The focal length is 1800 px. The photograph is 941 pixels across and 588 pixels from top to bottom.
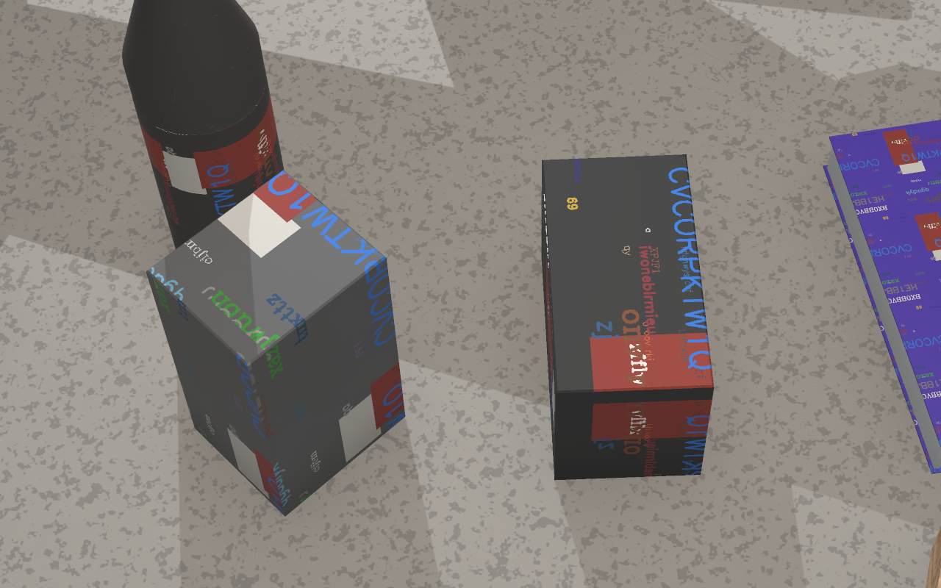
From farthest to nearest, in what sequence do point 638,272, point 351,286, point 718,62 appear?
point 718,62 > point 638,272 > point 351,286

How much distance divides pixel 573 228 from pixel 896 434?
17.7 cm

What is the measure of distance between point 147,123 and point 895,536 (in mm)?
376

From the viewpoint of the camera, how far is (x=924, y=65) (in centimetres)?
94.5

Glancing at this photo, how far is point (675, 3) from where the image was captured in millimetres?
976

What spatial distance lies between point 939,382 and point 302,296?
0.965 feet

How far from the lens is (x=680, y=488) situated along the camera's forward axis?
809 millimetres

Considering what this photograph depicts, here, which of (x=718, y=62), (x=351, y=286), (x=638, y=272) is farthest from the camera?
(x=718, y=62)

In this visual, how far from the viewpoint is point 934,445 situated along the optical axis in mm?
803

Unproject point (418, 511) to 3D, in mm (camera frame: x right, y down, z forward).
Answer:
(-23, 98, 806)

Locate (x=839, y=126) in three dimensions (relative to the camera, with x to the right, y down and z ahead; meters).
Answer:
(0.190, -0.086, 0.924)

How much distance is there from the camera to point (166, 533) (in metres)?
0.804

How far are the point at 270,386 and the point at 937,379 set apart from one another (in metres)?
0.303

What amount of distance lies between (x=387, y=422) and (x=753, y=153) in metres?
0.243

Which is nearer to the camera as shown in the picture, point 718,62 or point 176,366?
point 176,366

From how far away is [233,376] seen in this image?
727 mm

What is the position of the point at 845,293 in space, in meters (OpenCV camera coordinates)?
(0.180, 0.000, 0.866)

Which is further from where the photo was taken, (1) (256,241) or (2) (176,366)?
(2) (176,366)

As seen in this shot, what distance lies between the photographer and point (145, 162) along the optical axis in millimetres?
925

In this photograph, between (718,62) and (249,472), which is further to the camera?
(718,62)

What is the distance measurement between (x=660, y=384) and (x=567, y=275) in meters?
0.067

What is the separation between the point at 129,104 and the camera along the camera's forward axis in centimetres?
94.7

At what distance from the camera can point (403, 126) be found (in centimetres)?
93.3
